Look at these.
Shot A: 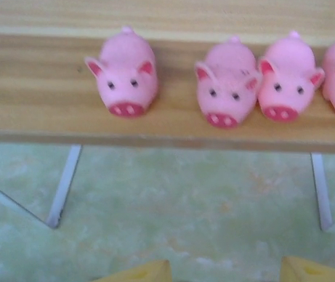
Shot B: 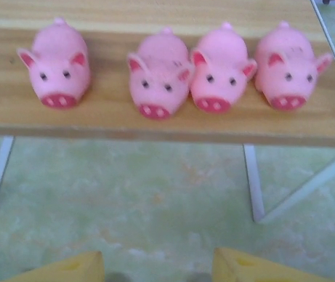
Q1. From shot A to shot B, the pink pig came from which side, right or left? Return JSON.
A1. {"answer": "right"}

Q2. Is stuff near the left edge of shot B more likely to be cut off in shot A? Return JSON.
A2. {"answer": "no"}

